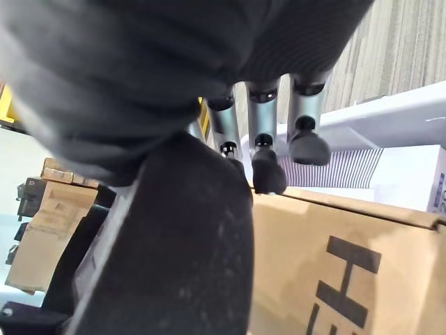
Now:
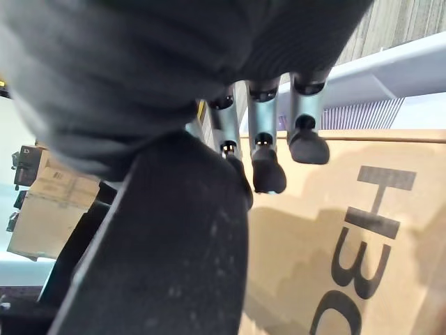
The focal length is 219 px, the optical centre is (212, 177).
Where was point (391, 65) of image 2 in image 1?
[366, 117]
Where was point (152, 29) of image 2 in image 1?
on the gripper
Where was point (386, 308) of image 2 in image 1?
out of view
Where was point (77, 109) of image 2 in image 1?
on the gripper
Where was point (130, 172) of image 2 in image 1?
on the gripper
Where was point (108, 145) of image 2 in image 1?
on the gripper
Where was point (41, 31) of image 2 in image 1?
on the gripper
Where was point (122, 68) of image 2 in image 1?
on the gripper
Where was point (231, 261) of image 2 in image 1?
on the gripper
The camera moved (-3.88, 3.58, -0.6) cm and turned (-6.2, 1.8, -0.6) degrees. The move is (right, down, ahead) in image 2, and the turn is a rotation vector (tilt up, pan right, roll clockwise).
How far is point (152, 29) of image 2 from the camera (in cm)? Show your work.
Match in image 1: it moves with the camera, so can't triangulate
Estimated depth ≈ 4.7 cm
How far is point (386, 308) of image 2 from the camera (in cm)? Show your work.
Match in image 1: out of view, so can't triangulate
Estimated depth ≈ 16.9 cm
